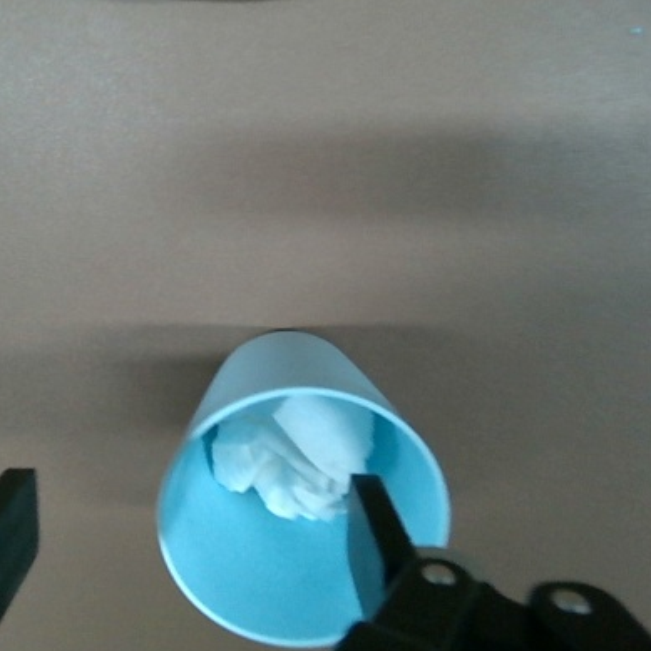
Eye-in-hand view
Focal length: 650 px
To face the blue cup head-on, the hand should translate 22 millimetres right and 35 millimetres down.
Along the gripper's pointing direction, the blue cup lies ahead of the fingertips by 33 millimetres.
